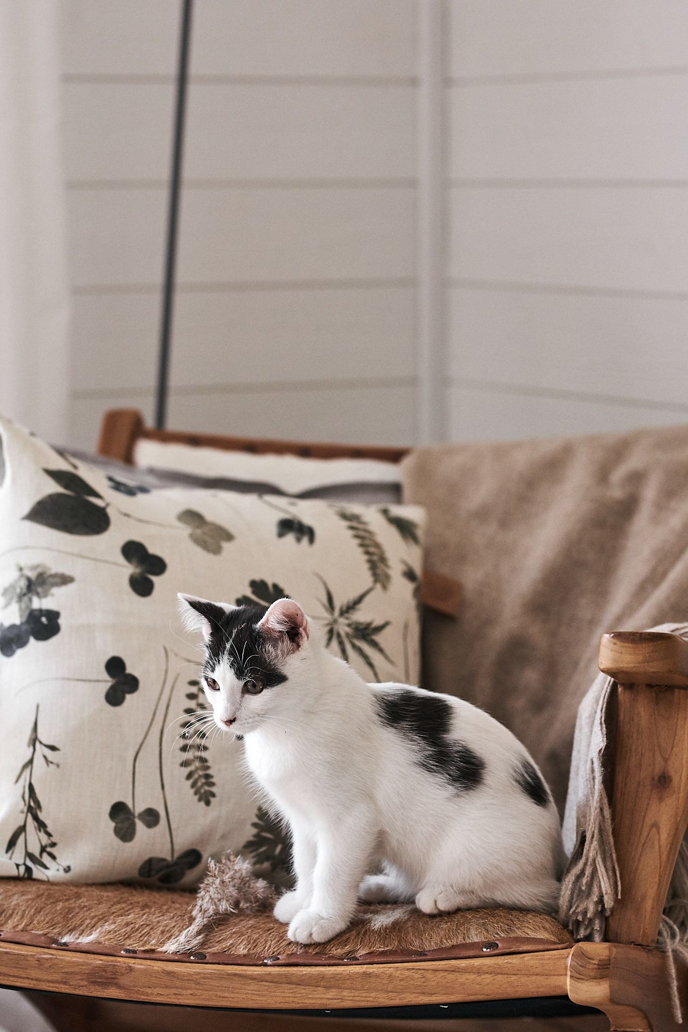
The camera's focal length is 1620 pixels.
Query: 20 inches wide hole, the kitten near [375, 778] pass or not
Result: Yes.
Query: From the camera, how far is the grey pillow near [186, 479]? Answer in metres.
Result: 1.528 metres or so.
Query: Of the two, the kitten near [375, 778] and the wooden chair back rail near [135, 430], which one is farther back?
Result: The wooden chair back rail is deeper.
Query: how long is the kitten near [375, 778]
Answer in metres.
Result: 0.339 metres end to end.
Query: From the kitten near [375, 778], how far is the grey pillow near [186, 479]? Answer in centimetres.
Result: ~47.8 centimetres
